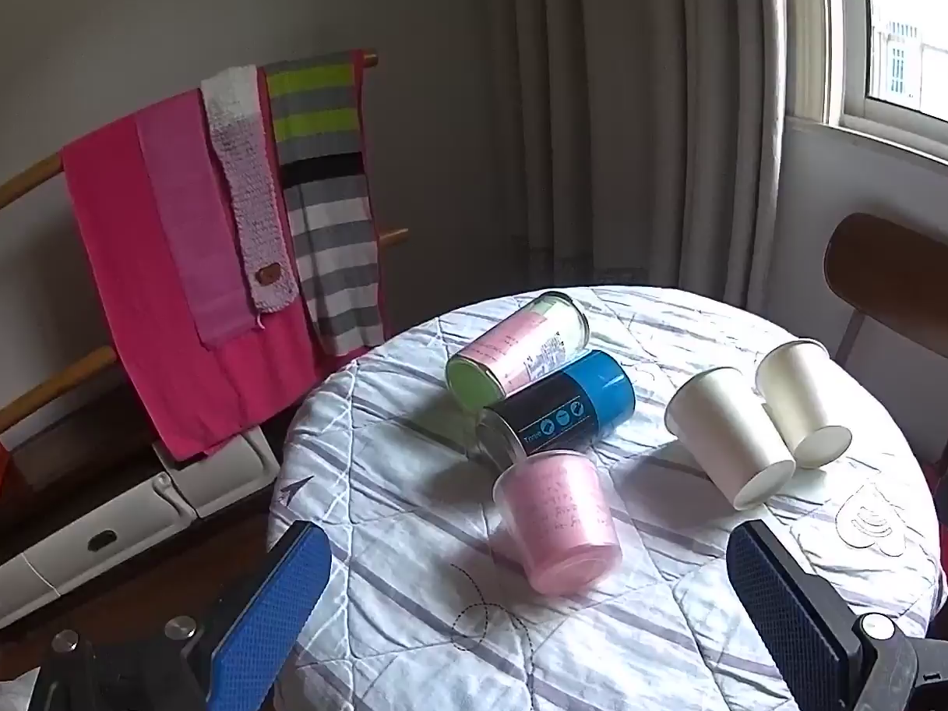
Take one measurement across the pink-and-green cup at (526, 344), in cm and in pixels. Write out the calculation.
True span ~ 14.0 cm
Edges: (451, 391), (581, 312)
Apparent span = sqrt((581 - 451)**2 + (391 - 312)**2) = 152 px
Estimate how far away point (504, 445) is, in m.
0.32
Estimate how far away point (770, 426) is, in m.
0.30
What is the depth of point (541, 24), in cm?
97.6
